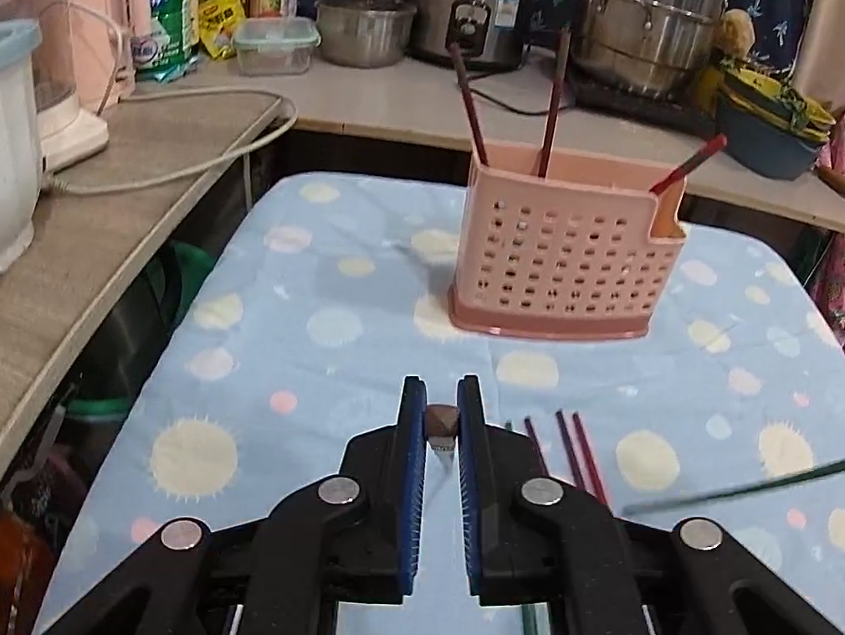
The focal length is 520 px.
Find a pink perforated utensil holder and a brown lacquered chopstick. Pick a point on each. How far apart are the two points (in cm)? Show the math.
Pink perforated utensil holder: pixel (566, 255), depth ≈ 38.5 cm
Brown lacquered chopstick: pixel (557, 92), depth ≈ 37.9 cm
Offset in the image plane ≈ 12.6 cm
Depth offset = 38.5 − 37.9 = 0.6 cm
Total distance = √(offset in the image plane² + depth offset²) = √(12.6² + 0.6²) = 12.6 cm
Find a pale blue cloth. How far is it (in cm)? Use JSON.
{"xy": [293, 353], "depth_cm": 38.1}
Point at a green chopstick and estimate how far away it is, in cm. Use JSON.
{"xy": [530, 626], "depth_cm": 23.3}
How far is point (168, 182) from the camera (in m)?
0.439
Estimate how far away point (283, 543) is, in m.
0.062
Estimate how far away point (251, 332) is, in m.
0.392
